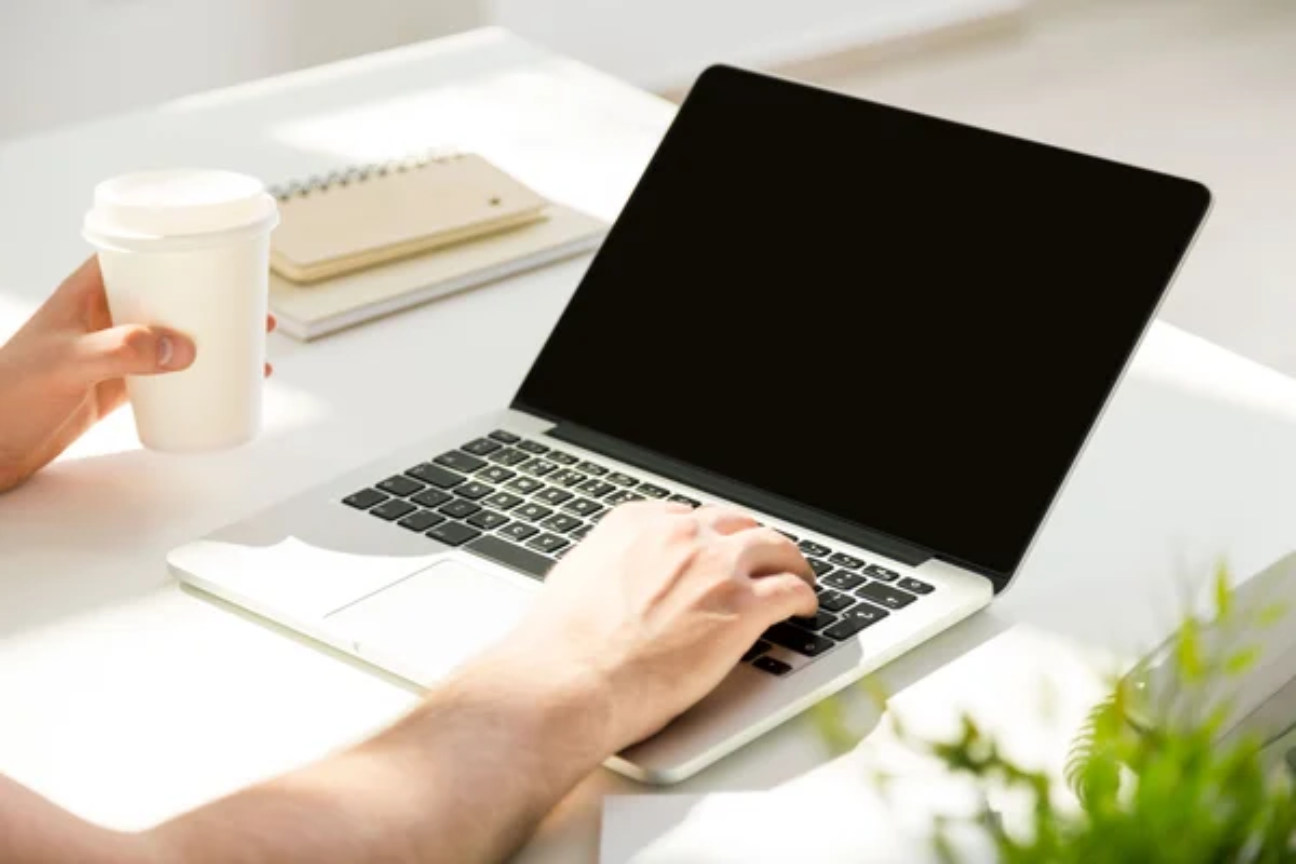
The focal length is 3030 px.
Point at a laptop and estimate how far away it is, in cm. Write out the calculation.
Pixel: (765, 402)
Edges: (273, 618), (1206, 195)
Span in the image = sqrt((1206 - 273)^2 + (618 - 195)^2) = 1024 px
Physical span ≈ 50.1 cm
Depth = focal length * physical span / span in the image = 3030 * 50.1 / 1024 = 148.2 cm
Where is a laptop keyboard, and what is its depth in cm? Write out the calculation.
Pixel: (573, 500)
Edges: (348, 495), (910, 603)
Span in the image = sqrt((910 - 348)^2 + (603 - 495)^2) = 572 px
Physical span ≈ 27.6 cm
Depth = focal length * physical span / span in the image = 3030 * 27.6 / 572 = 146.2 cm
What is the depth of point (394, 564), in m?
1.416
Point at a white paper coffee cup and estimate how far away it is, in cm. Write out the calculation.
Pixel: (191, 294)
Edges: (173, 171), (212, 448)
Span in the image = sqrt((212 - 173)^2 + (448 - 171)^2) = 280 px
Physical span ≈ 13.6 cm
Depth = focal length * physical span / span in the image = 3030 * 13.6 / 280 = 147.2 cm
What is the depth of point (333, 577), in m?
1.408
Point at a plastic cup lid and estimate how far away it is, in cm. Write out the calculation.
Pixel: (178, 206)
Edges: (87, 214), (273, 199)
Span in the image = sqrt((273 - 87)^2 + (214 - 199)^2) = 187 px
Physical span ≈ 9.0 cm
Depth = focal length * physical span / span in the image = 3030 * 9.0 / 187 = 145.8 cm
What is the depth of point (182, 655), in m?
1.369
